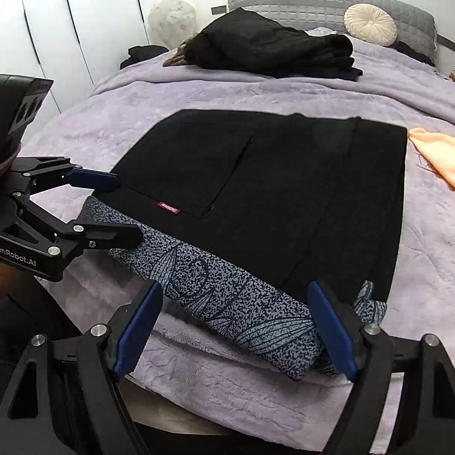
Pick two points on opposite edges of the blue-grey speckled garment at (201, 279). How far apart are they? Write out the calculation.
Actual size ≈ 3.9 cm
Edges: (185, 307), (216, 256)
Size in pixels = sqrt((216 - 185)^2 + (307 - 256)^2) = 60 px
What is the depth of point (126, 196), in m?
0.21
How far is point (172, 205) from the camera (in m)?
0.19
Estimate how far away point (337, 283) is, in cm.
12.4
